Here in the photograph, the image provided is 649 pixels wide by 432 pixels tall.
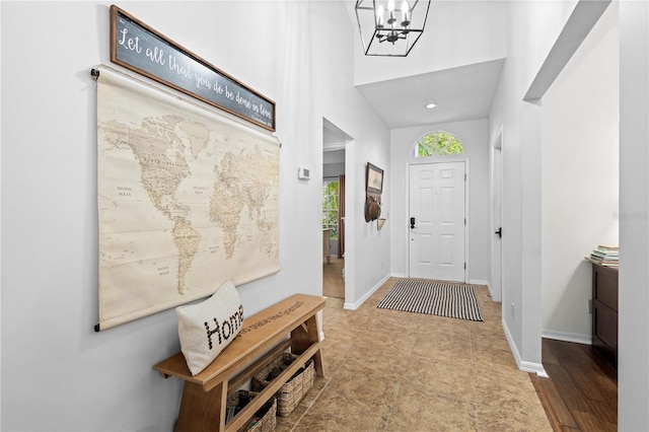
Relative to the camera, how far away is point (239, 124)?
1.76 metres

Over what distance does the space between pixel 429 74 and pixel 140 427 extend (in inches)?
147

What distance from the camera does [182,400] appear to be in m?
1.37

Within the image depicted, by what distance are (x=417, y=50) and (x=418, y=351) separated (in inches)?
120

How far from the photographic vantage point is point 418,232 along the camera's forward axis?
5.36 meters

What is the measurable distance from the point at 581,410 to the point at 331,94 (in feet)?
9.87

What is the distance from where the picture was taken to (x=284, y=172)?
2254mm

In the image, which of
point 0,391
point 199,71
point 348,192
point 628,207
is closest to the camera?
point 0,391

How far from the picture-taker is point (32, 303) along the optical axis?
92 centimetres

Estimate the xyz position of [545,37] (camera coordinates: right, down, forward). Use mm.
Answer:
(1274, -1034, 1774)

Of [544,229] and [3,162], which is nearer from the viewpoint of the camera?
[3,162]

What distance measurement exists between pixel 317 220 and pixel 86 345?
6.30ft

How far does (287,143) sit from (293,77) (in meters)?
0.53

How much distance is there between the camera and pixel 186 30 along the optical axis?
142cm

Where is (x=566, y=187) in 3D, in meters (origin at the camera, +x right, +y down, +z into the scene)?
(2.16, -0.26, 2.74)

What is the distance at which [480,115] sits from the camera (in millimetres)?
4754

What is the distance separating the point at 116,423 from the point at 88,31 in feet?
4.64

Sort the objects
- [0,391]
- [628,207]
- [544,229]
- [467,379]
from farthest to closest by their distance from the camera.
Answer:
1. [544,229]
2. [467,379]
3. [628,207]
4. [0,391]

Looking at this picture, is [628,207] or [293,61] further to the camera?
[293,61]

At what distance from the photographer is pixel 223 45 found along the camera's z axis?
1665mm

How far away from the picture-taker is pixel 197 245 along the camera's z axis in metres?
1.46

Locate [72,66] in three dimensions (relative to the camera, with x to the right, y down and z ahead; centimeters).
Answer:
(-84, -50, 102)
